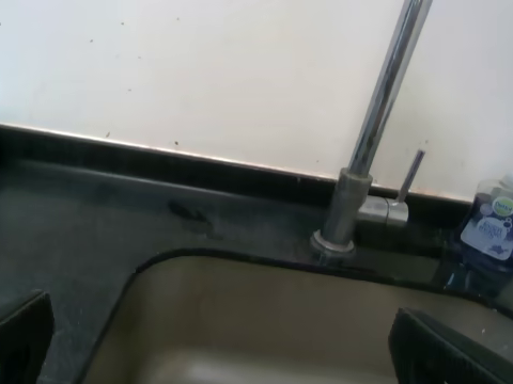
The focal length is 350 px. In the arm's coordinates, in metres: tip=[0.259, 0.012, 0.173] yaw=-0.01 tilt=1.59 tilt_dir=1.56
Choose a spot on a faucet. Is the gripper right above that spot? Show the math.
Faucet: pixel (378, 127)
Going straight down, the gripper lands: below the picture
Error right in the picture: about 0.163 m
Error up in the picture: about 0.290 m
Picture right, in the arm's axes = (cos(yaw), sin(yaw)) = (cos(-0.01), sin(-0.01)) = (1.000, -0.010)
Picture up, in the arm's axes = (-sin(yaw), cos(yaw)) = (0.010, 1.000)
Move = error right * picture right + error up * picture up = 0.163 * (1.000, -0.010) + 0.290 * (0.010, 1.000) = (0.166, 0.288) m
Target = tip + move = (0.259, 0.012) + (0.166, 0.288) = (0.425, 0.300) m
Length of the move = sqrt(0.166^2 + 0.288^2) = 0.332 m
Lined up (within 0.02 m)? 0.332 >= 0.02, so no
